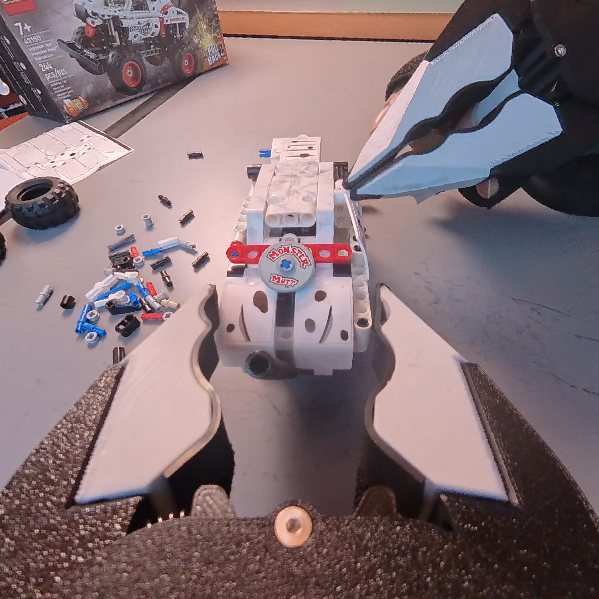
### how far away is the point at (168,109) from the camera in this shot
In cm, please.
about 45.5 cm

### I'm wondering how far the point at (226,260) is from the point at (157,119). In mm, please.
about 294 mm

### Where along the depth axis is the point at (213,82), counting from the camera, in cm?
about 50.5 cm

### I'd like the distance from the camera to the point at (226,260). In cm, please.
about 26.3 cm

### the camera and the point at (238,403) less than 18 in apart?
yes

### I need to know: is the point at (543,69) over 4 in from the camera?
yes

